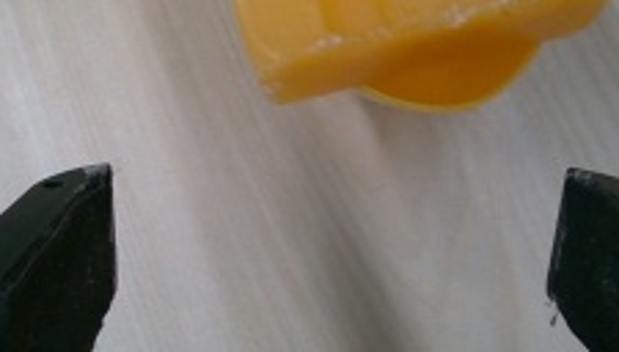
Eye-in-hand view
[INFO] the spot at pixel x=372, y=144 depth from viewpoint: 7.2 inches
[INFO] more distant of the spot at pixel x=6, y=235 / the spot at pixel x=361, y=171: The spot at pixel x=361, y=171
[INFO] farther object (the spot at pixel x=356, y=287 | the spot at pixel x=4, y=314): The spot at pixel x=356, y=287
